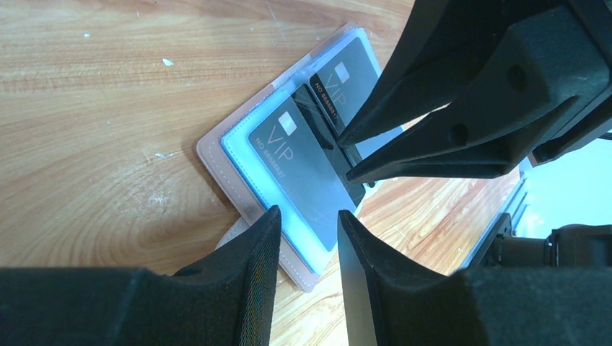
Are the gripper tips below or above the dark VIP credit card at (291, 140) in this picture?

The gripper tips appear below the dark VIP credit card at (291, 140) in the picture.

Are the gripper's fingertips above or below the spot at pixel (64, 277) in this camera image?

The gripper's fingertips appear above the spot at pixel (64, 277) in the camera image.

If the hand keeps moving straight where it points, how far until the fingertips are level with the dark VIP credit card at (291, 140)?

Estimated 1.5 inches.

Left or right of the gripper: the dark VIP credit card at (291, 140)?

Left, judging by the image.

